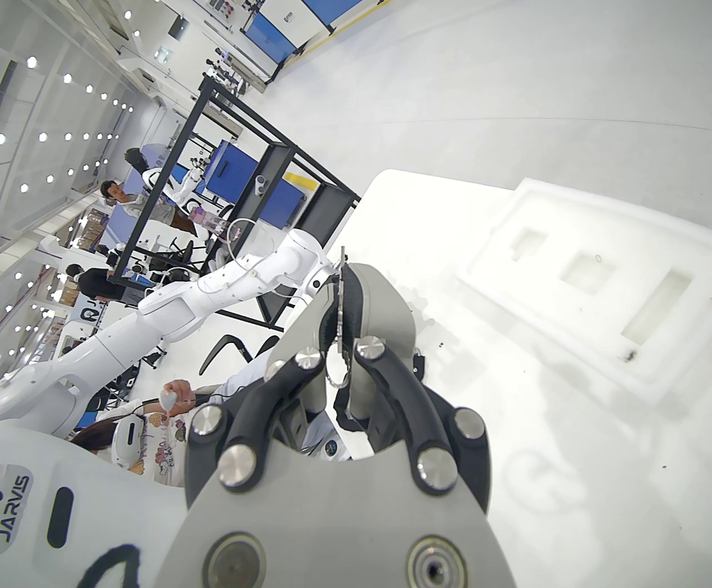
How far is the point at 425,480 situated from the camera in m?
0.053

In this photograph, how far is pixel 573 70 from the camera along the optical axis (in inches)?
43.80

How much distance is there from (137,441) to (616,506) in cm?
109.2

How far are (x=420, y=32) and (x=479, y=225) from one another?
2.714 meters

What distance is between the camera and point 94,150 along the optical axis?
5141 mm

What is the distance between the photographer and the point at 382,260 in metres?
0.666

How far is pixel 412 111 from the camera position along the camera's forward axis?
72.86 inches

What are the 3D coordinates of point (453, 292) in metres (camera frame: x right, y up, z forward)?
(0.201, -0.020, 0.506)

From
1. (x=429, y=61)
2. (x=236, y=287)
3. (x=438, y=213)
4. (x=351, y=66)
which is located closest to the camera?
(x=236, y=287)

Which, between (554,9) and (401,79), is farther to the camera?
(401,79)

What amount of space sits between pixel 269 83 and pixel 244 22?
40.78 inches

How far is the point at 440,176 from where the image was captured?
1.454 m

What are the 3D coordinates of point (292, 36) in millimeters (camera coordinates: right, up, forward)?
(-925, 4099, 4225)

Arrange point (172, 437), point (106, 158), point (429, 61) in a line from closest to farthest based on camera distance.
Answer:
point (172, 437) → point (429, 61) → point (106, 158)

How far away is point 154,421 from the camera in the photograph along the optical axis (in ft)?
2.760

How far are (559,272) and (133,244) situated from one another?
4.051 ft

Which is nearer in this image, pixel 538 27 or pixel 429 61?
pixel 538 27

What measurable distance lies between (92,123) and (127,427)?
280.41 inches

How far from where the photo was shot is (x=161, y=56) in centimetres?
478.2

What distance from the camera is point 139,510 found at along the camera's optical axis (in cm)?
34.5

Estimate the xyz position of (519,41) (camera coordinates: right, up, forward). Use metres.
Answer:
(0.988, 1.382, 1.398)

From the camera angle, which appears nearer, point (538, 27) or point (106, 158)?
point (538, 27)

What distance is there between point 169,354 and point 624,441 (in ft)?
16.196
